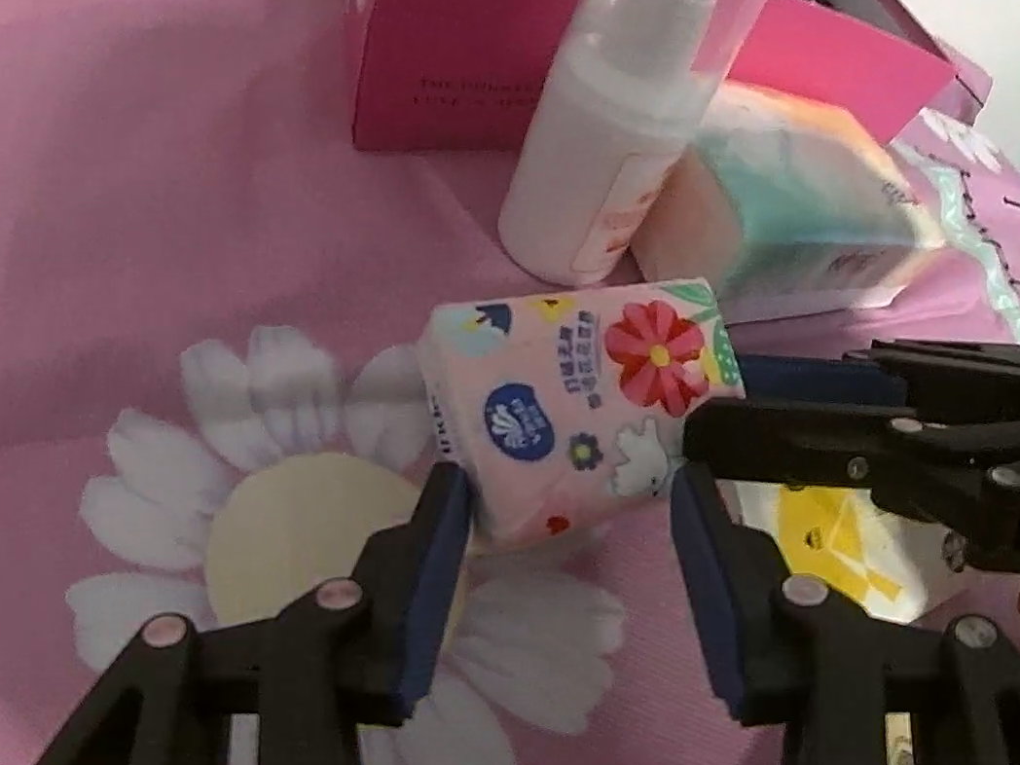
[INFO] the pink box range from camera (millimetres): 169
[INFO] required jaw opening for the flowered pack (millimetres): 49
